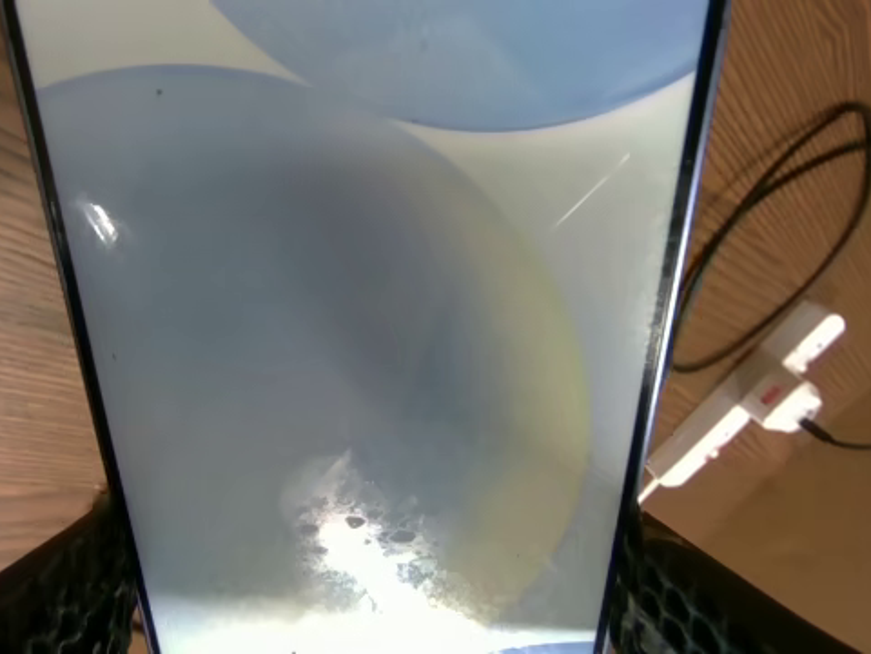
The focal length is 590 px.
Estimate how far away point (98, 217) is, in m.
0.07
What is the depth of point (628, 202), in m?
0.07
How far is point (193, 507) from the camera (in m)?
0.08
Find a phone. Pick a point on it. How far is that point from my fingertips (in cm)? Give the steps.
Where the fingertips would meet: pixel (378, 537), depth ≈ 9.5 cm
Phone: pixel (367, 327), depth ≈ 7.4 cm
Ahead = object depth − fingertip depth = 7.4 − 9.5 = -2.1 cm
Right of the fingertips ≈ -0.1 cm
Down from the fingertips ≈ -3.4 cm
Distance = √(ahead² + right² + down²) = √((-2.1)² + (-0.1)² + (-3.4)²) = 4.0 cm
